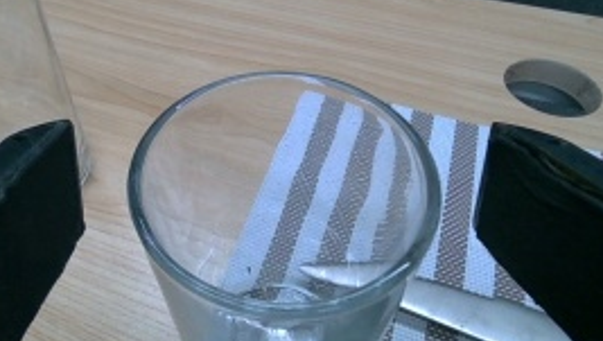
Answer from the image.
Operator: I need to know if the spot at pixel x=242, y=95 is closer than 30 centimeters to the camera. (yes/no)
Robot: yes
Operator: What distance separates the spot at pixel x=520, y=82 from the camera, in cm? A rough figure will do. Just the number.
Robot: 30
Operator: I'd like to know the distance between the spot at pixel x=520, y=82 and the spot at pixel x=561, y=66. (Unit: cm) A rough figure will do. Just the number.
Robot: 3
